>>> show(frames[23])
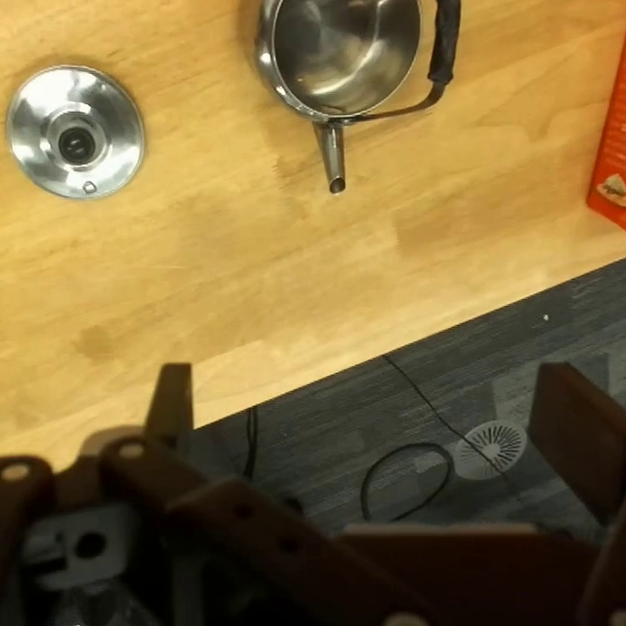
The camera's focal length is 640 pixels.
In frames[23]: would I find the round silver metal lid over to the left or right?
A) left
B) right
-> A)
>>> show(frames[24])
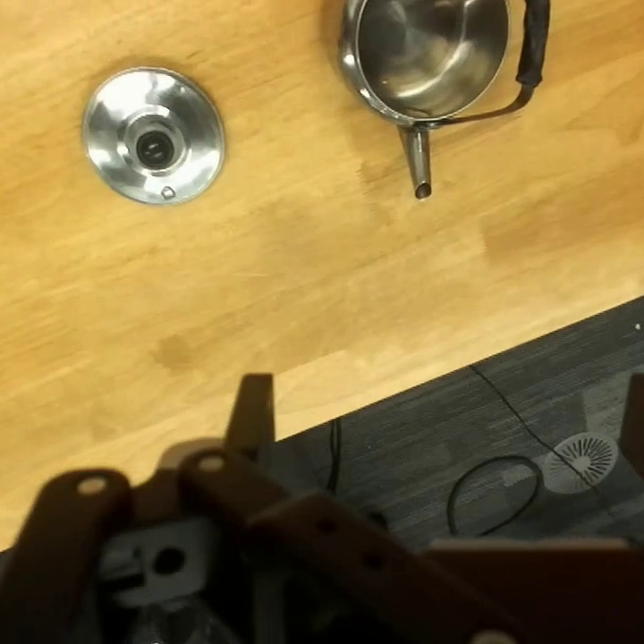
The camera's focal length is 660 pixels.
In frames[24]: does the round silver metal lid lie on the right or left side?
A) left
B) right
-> A)
